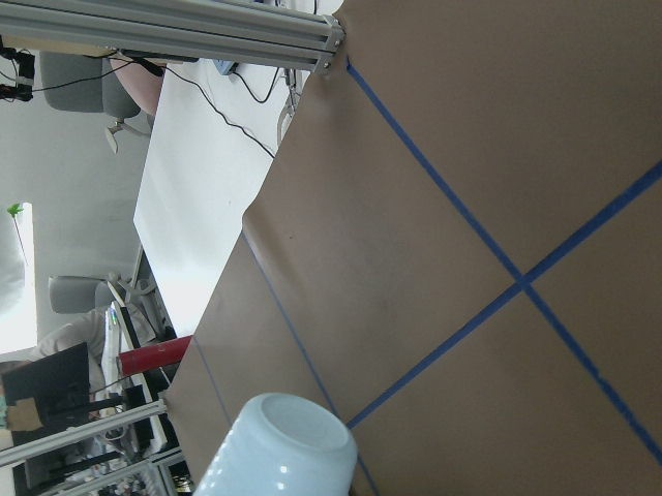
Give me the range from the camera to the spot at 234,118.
~107.4 cm
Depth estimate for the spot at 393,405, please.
~62.9 cm
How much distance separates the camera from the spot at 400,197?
~56.9 cm
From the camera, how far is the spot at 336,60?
~61.9 cm
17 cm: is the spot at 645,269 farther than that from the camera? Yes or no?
yes
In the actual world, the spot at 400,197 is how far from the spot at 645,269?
~26.6 cm
